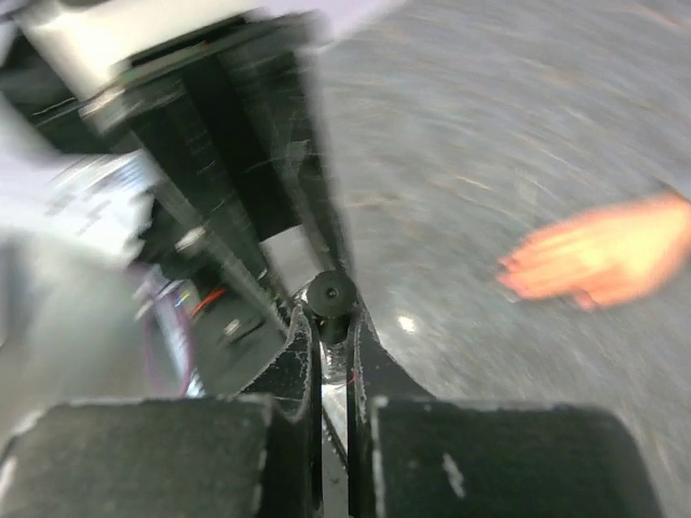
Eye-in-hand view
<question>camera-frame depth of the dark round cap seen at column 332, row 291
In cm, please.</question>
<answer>12.2 centimeters</answer>
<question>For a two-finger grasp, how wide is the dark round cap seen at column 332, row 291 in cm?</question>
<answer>1.4 centimeters</answer>
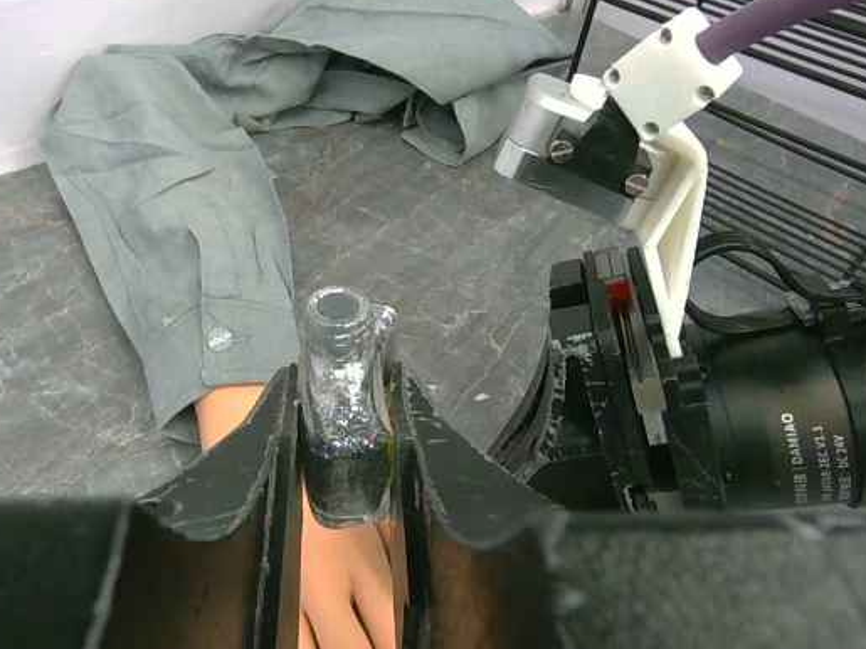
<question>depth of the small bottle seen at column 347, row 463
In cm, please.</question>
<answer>11.4 centimeters</answer>
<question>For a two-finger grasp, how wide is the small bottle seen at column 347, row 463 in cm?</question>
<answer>1.4 centimeters</answer>
